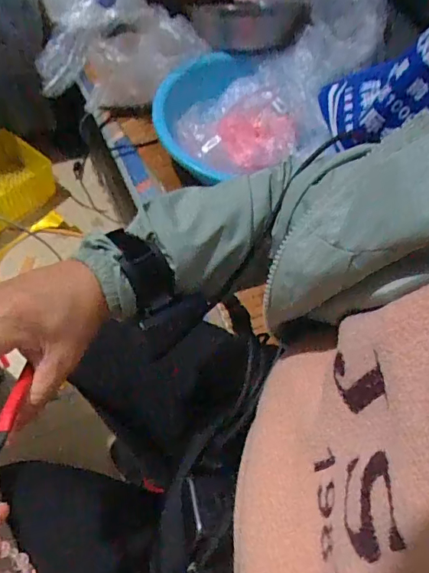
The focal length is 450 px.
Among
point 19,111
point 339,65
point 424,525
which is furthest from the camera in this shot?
point 19,111

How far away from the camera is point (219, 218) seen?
391 mm

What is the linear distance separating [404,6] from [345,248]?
801mm

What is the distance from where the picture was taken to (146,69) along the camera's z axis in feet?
3.10

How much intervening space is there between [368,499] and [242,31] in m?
0.91

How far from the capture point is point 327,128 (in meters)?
0.89

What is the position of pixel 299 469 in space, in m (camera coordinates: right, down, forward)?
(0.052, 0.112, 0.270)

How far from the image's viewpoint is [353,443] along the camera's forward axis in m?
0.23

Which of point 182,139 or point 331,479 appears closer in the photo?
point 331,479

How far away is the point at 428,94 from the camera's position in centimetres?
66.6

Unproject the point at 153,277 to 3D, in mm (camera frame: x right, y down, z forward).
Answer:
(-49, -6, 366)

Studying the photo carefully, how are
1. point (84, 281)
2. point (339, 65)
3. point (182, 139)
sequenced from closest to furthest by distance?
point (84, 281) < point (182, 139) < point (339, 65)

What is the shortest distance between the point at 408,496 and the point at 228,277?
25.7 centimetres

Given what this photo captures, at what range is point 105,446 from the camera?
2.759 ft

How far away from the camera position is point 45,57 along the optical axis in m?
1.00

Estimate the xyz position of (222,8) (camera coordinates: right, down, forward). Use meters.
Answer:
(0.016, -0.566, 0.968)

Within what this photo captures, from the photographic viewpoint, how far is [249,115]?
0.84m

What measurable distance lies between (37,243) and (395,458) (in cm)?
110.1

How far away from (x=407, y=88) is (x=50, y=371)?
0.65 metres

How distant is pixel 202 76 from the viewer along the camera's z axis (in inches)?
36.90

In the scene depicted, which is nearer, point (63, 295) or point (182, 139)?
point (63, 295)

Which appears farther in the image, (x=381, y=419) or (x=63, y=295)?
(x=63, y=295)

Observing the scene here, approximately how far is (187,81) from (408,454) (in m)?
0.89
